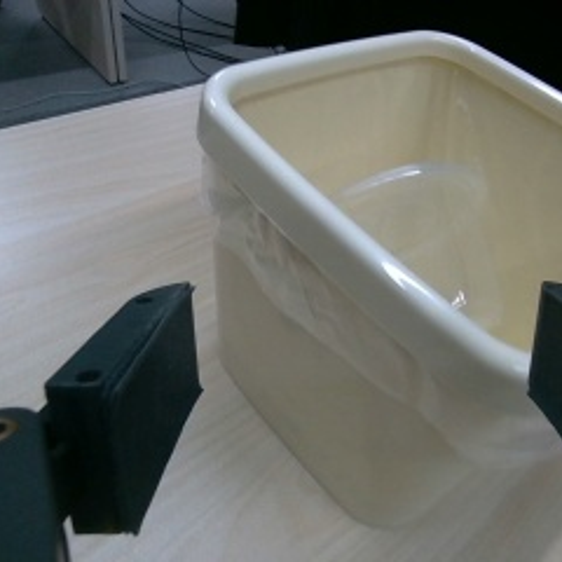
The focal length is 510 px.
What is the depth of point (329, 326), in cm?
16.4
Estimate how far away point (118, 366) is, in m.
0.070
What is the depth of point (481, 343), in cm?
12.3
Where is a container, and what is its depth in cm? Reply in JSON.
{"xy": [422, 188], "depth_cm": 27.9}
